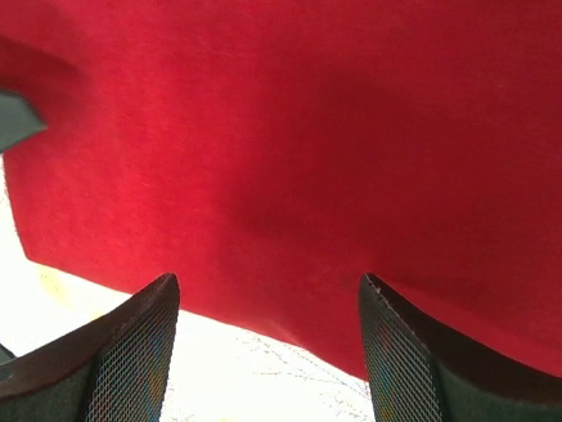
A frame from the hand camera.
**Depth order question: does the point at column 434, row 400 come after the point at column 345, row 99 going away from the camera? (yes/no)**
No

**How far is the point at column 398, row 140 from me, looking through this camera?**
140 millimeters

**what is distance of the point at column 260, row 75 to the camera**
150 millimeters

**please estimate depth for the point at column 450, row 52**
124 millimeters

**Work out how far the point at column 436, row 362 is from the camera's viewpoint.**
83 millimeters

